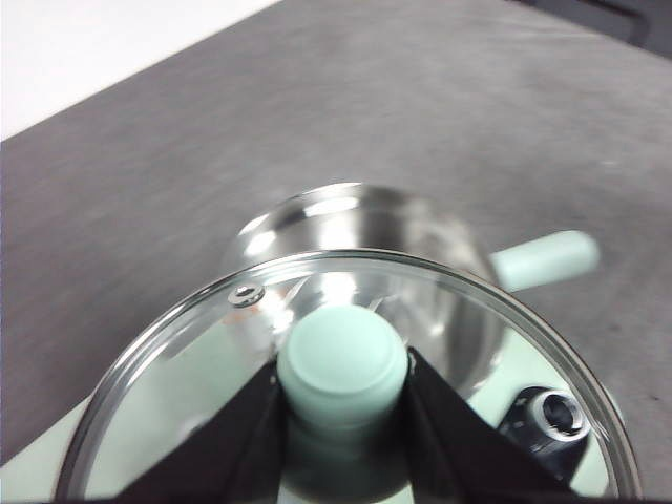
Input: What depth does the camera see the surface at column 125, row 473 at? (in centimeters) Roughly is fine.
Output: Estimated at 14 centimeters.
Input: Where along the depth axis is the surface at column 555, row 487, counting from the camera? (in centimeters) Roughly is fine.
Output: I'd say 7 centimeters.
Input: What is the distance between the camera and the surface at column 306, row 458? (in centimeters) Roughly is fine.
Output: The camera is 11 centimeters from the surface at column 306, row 458.
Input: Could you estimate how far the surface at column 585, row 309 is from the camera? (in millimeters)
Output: I'd estimate 425 millimeters.
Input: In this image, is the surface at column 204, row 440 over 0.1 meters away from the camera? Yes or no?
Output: no
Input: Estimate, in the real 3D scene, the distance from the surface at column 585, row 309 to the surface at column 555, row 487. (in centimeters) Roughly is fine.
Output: It comes to 40 centimeters.
